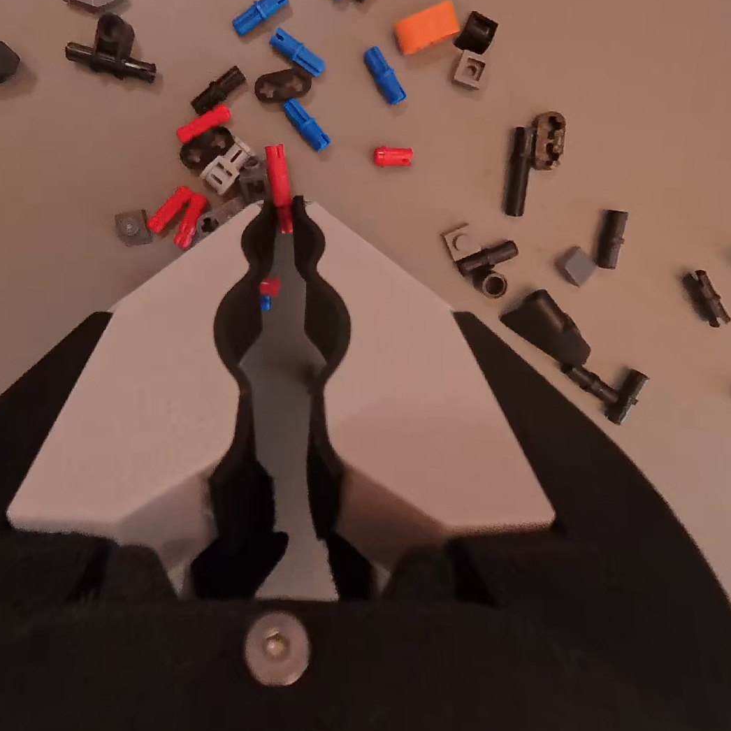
<question>Please tell me the depth of the red pin at pixel (277, 184) as seen from the camera.
1) 274mm 2) 141mm</question>
<answer>2</answer>
<question>Please report the distance between the lens and the spot at pixel (509, 252).
1) 331mm 2) 158mm 3) 36mm 4) 75mm</question>
<answer>2</answer>
<question>between the spot at pixel (228, 597) and the spot at pixel (130, 125) which is further from camera
1) the spot at pixel (228, 597) 2) the spot at pixel (130, 125)</question>
<answer>1</answer>
<question>What's the 3D distance the spot at pixel (228, 597) to the red pin at pixel (277, 184)?
1) 129mm 2) 25mm 3) 44mm 4) 75mm</question>
<answer>1</answer>
<question>The spot at pixel (227, 583) closer than the spot at pixel (284, 282)?
1) No 2) Yes</question>
<answer>1</answer>
<question>Work out how far the spot at pixel (202, 57) is from the camera's viewpoint.
1) 296mm 2) 1425mm 3) 649mm 4) 135mm</question>
<answer>4</answer>
<question>From this vantage point, how far off is the spot at pixel (672, 391)?
1) 296mm 2) 182mm 3) 481mm 4) 783mm</question>
<answer>2</answer>
<question>I'm wondering how far the spot at pixel (130, 125) is from the spot at pixel (202, 57).
1) 124mm 2) 264mm 3) 27mm 4) 58mm</question>
<answer>3</answer>
